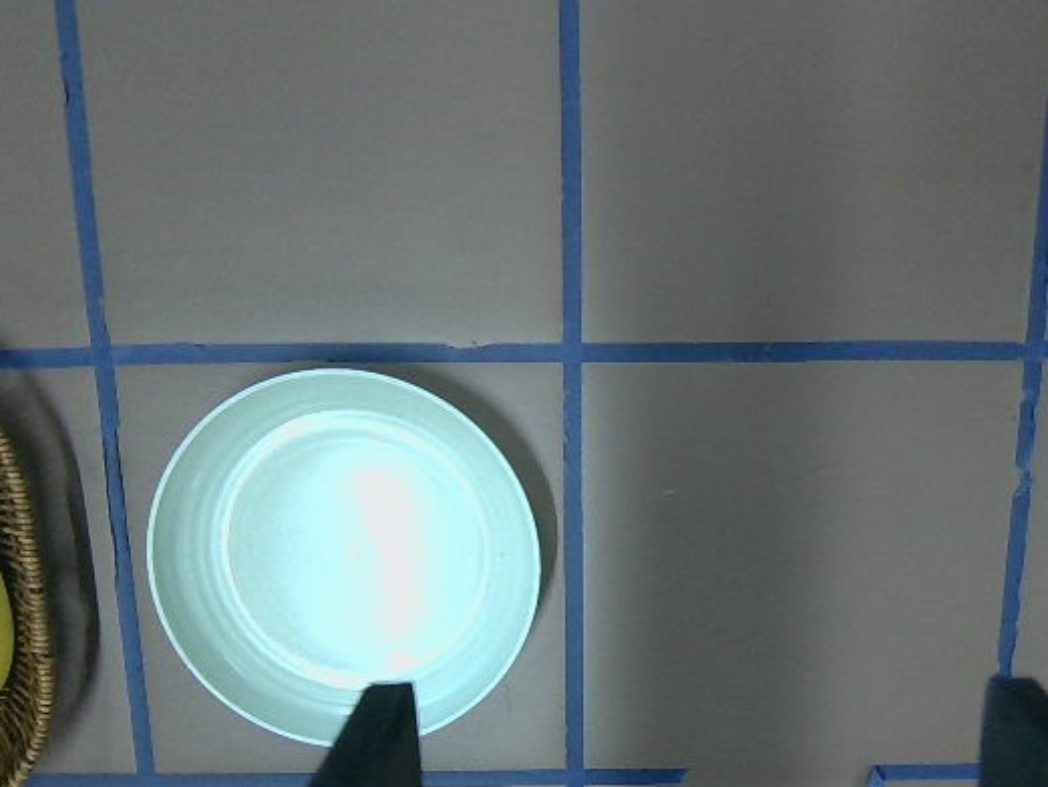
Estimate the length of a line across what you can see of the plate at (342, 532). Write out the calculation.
Real size ~ 19.9 cm
Edges: (149, 577), (536, 530)
Size in the image = sqrt((536 - 149)**2 + (577 - 530)**2) = 390 px
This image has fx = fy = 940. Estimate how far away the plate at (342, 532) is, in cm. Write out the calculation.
Depth = focal length * real size / size in the image = 940 * 19.9 / 390 = 48.0 cm
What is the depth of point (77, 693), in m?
0.516
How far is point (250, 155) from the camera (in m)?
0.461
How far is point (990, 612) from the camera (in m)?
0.518
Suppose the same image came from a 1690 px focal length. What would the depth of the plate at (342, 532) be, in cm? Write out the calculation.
Depth = focal length * real size / size in the image = 1690 * 19.9 / 390 = 86.2 cm
